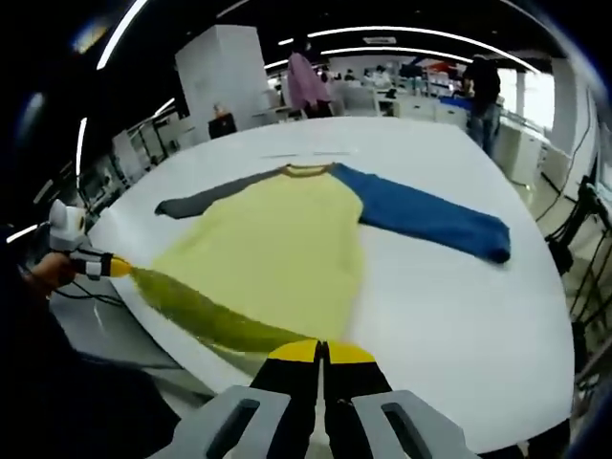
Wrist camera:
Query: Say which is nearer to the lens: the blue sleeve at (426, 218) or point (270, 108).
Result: The blue sleeve at (426, 218).
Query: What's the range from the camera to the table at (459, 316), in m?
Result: About 0.163 m.
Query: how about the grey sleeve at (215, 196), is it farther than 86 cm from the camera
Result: No.
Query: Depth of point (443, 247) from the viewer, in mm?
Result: About 229 mm.
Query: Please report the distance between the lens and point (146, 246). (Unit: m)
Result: About 0.376 m.
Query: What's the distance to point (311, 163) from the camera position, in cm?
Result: About 48.1 cm.
